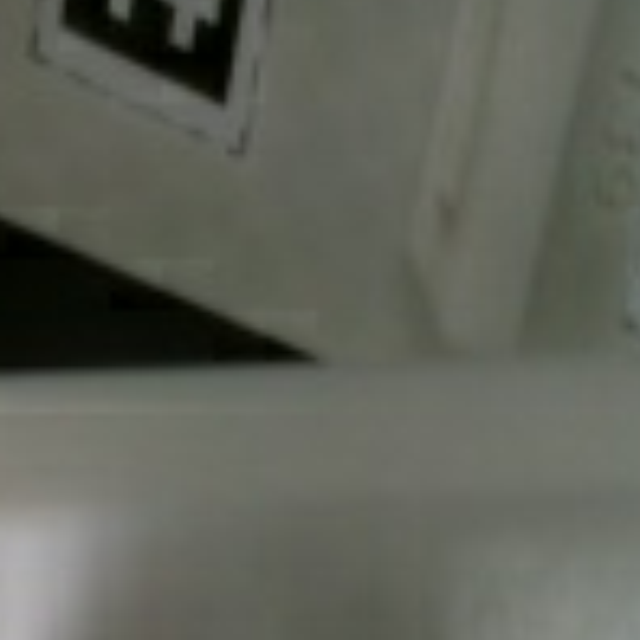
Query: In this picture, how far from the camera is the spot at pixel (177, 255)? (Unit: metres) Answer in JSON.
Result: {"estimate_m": 0.121}
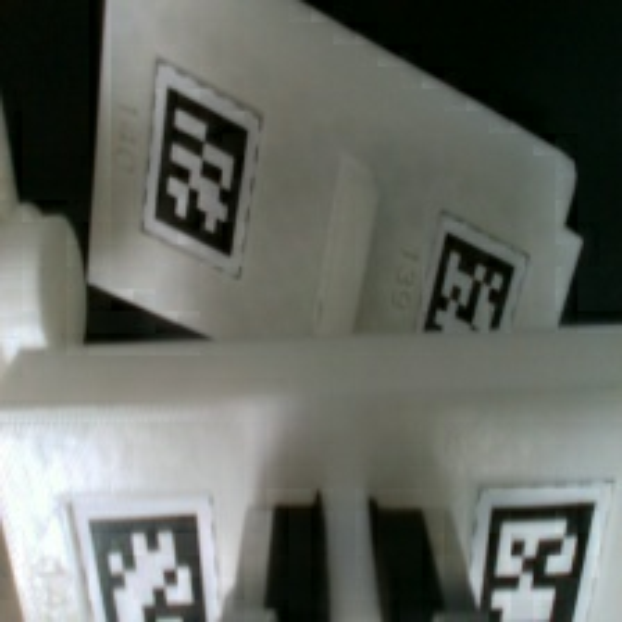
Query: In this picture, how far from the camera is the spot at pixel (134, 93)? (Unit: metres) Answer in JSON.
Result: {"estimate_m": 0.107}
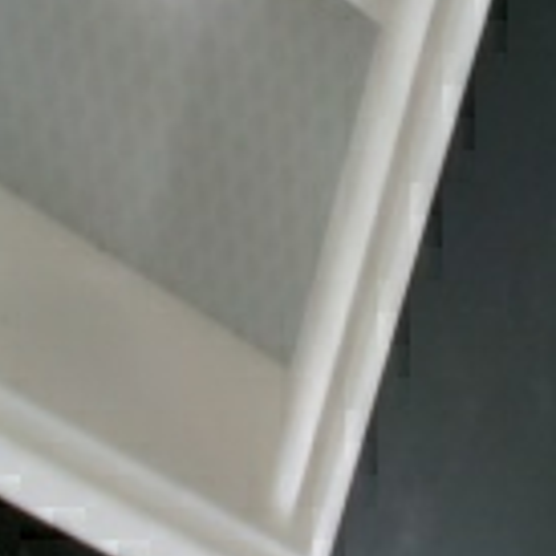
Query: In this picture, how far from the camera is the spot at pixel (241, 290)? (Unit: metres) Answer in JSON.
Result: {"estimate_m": 0.182}
